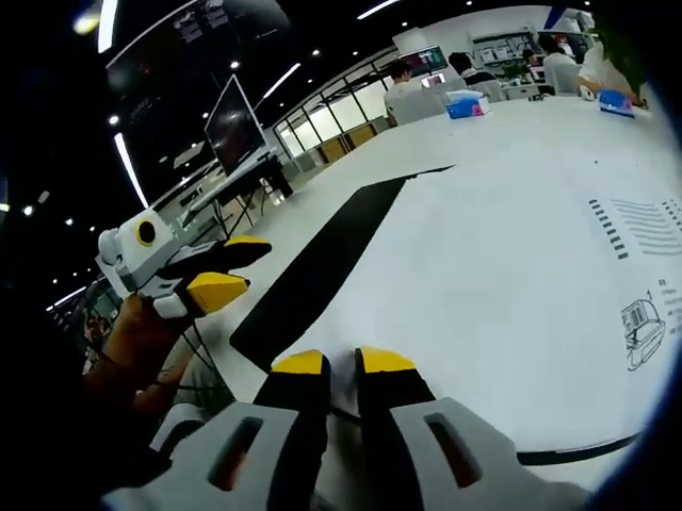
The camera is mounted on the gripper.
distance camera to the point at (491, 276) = 4.4 in
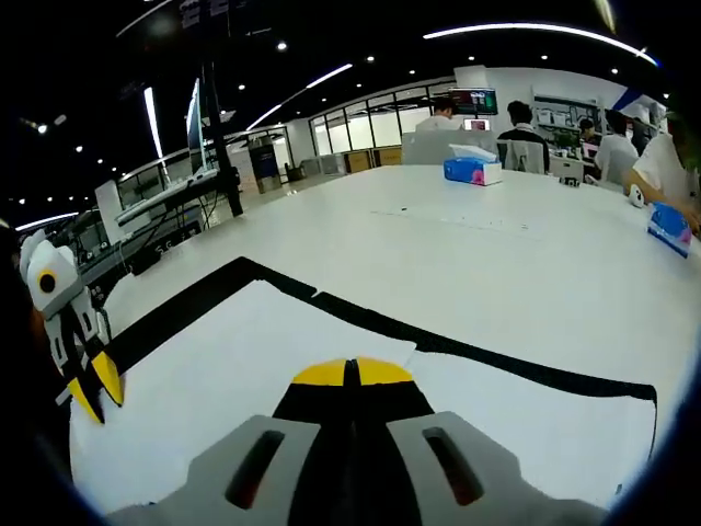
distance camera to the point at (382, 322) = 6.2 in
